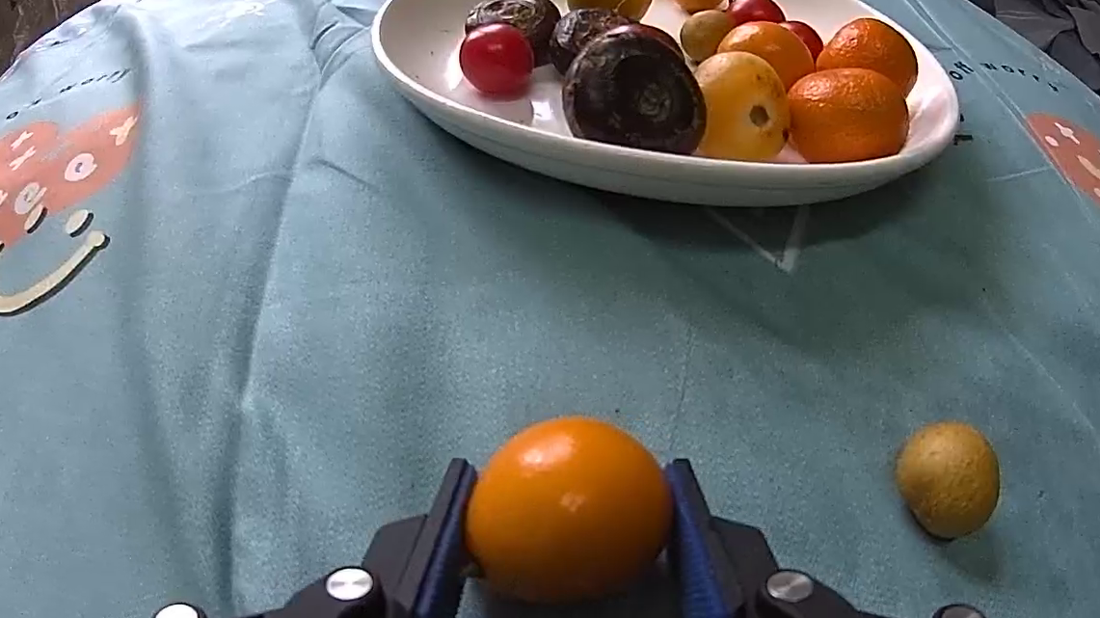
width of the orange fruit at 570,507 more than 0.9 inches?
yes

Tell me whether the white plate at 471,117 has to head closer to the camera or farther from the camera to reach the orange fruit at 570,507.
closer

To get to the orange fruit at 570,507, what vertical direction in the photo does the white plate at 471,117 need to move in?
down

